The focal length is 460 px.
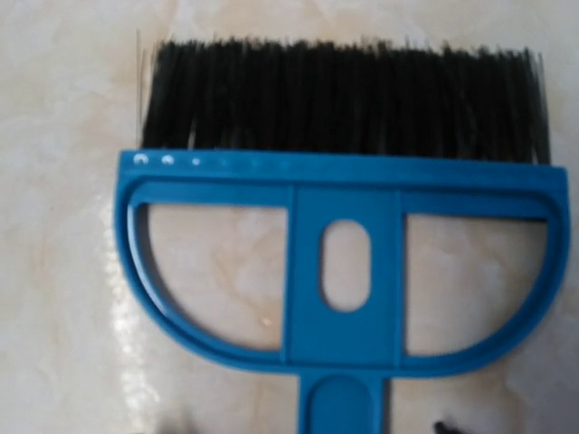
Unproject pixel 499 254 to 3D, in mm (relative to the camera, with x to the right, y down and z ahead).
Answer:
(51, 9, 104)

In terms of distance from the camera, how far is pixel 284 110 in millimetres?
109

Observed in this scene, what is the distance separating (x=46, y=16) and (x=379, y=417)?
147 mm

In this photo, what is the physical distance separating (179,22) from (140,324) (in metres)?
0.083

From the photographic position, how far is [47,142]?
0.117 meters

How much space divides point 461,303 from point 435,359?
0.57 inches

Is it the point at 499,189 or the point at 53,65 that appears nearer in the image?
the point at 499,189

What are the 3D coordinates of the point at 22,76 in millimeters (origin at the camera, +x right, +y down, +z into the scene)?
(-78, -42, 123)

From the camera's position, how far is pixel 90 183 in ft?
0.373

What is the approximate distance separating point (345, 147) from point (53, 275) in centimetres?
7.9

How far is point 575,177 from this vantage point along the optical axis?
10.7cm

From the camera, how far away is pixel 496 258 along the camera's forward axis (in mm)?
104

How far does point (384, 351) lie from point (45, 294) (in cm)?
8.3

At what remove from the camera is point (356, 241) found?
0.350 feet

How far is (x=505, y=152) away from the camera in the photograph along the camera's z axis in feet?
0.339

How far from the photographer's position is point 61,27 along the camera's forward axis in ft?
0.414

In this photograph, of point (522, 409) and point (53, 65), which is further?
point (53, 65)

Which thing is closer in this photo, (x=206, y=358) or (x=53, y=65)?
(x=206, y=358)

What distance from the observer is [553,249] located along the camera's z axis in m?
0.101

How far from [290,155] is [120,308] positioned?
0.054m

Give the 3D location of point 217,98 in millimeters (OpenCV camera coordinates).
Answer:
(-17, -29, 111)
